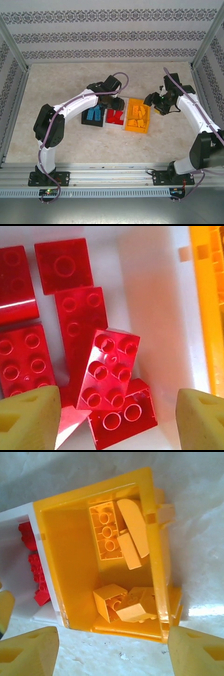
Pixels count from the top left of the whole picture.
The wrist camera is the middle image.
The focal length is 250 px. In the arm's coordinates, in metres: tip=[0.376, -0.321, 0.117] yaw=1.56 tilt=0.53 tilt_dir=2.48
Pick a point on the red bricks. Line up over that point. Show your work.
Red bricks: at (70, 268)
Going straight down, the gripper lands at: (89, 365)
Error right in the image ~ -0.008 m
Error up in the image ~ 0.056 m
Image right, in the arm's axes = (cos(yaw), sin(yaw)) = (cos(1.56), sin(1.56)) = (0.011, 1.000)
Image up, in the arm's axes = (-sin(yaw), cos(yaw)) = (-1.000, 0.011)
Move = error right * image right + error up * image up = -0.008 * (0.011, 1.000) + 0.056 * (-1.000, 0.011) = (-0.056, -0.007) m
New position = tip + move = (0.376, -0.321) + (-0.056, -0.007) = (0.320, -0.328) m
Distance to move = sqrt((-0.056)**2 + (-0.007)**2) = 0.056 m
Lined up to begin with (within 0.02 m)? 0.056 >= 0.02, so no
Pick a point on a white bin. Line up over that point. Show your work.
White bin: at (172, 281)
Going straight down, the gripper lands at: (89, 365)
Error right in the image ~ 0.036 m
Error up in the image ~ 0.046 m
Image right, in the arm's axes = (cos(yaw), sin(yaw)) = (cos(1.56), sin(1.56)) = (0.011, 1.000)
Image up, in the arm's axes = (-sin(yaw), cos(yaw)) = (-1.000, 0.011)
Move = error right * image right + error up * image up = 0.036 * (0.011, 1.000) + 0.046 * (-1.000, 0.011) = (-0.046, 0.037) m
New position = tip + move = (0.376, -0.321) + (-0.046, 0.037) = (0.330, -0.284) m
Distance to move = sqrt((-0.046)**2 + 0.037**2) = 0.059 m
Lined up to begin with (within 0.02 m)? 0.059 >= 0.02, so no
